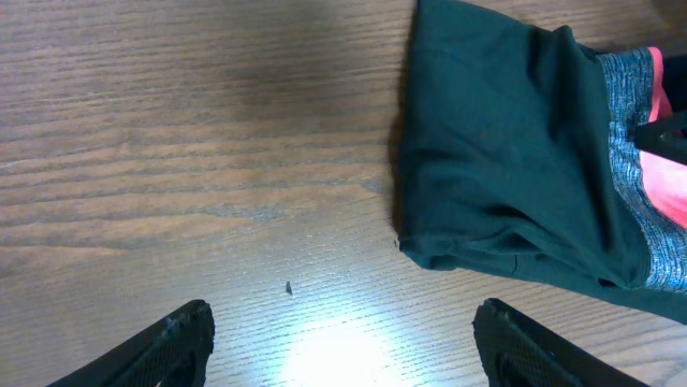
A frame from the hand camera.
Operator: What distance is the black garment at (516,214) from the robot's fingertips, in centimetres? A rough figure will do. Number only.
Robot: 18
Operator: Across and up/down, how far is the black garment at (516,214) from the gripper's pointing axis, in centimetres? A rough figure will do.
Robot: right: 12, down: 4
